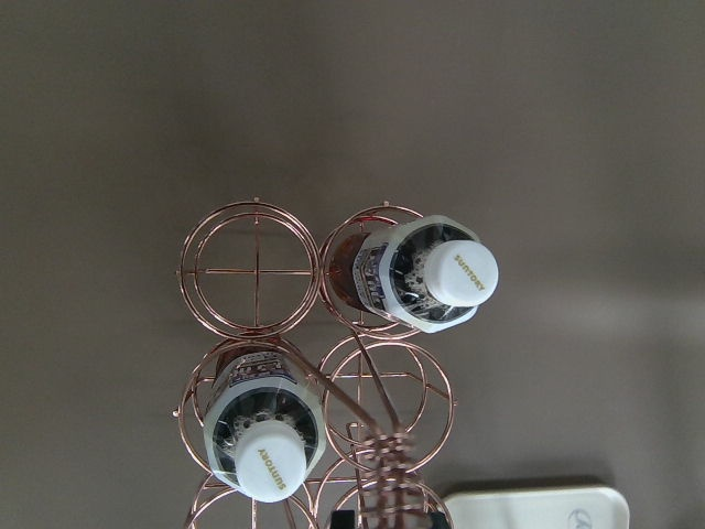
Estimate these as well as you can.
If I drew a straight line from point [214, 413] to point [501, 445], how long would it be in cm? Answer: roughly 35.8 cm
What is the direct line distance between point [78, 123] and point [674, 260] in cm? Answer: roughly 60.5 cm
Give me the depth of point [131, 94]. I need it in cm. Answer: roughly 45.3 cm
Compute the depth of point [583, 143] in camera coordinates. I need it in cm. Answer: roughly 52.1 cm
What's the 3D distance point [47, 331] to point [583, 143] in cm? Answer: roughly 54.3 cm
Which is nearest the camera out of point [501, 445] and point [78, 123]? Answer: point [78, 123]
